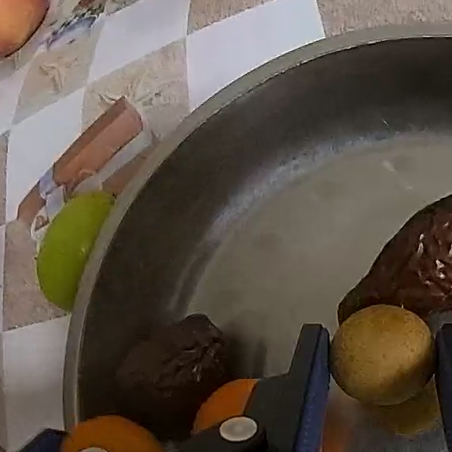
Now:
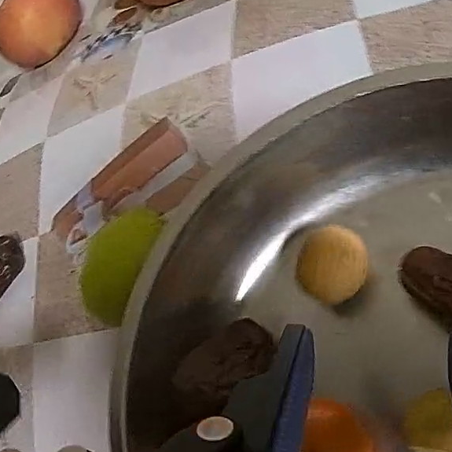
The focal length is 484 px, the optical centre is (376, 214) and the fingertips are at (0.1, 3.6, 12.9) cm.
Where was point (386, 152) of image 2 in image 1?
[336, 121]
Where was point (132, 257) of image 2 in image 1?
[83, 241]
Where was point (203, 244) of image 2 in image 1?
[152, 223]
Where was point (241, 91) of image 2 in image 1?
[195, 66]
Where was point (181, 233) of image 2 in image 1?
[129, 213]
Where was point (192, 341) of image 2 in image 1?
[144, 324]
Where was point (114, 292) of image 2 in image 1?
[66, 277]
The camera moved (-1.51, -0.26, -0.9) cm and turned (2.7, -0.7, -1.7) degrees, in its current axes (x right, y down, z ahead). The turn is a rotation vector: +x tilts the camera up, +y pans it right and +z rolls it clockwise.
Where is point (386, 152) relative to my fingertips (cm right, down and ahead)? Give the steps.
In image 1: (336, 121)
Lens distortion: small
With the camera's turn undone = (336, 121) rotated by (-2.7, 0.7, 1.7) degrees = (345, 143)
Shift in x = 345 - 386 = -41 px
Pixels from centre = 345 - 376 = -31 px
Depth = (focal length × move right - pixels from centre × move ahead) / shift = (484 × (-1.51) - (-31) × (-0.9)) / (-41) = (-730.84 - 27.9) / (-41) = -758.74 / (-41) = 18.5 cm
Right of the camera = (x - centre x) × depth / focal length = (386 - 376) × 18.5 / 484 = 0.4 cm
Down from the camera = (y - centre y) × depth / focal length = (152 - 214) × 18.5 / 484 = -2.4 cm
From the fingertips = (right, down, depth) - fingertips = (0.4, -2.4, 18.5) - (0.1, 3.6, 12.9) = (0.3, -6.0, 5.6) cm
If I closed now, would that point be between the fingertips? no
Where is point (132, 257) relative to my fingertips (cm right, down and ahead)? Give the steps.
In image 1: (83, 241)
Lens distortion: too large to triangulate
Depth ≈ 16.2 cm
Right of the camera ≈ -9.0 cm
Down from the camera ≈ 1.6 cm
From the fingertips = (right, down, depth) - fingertips = (-9.0, 1.6, 16.2) - (0.1, 3.6, 12.9) = (-9.1, -2.0, 3.3) cm
If I closed now, would that point be between the fingertips? no
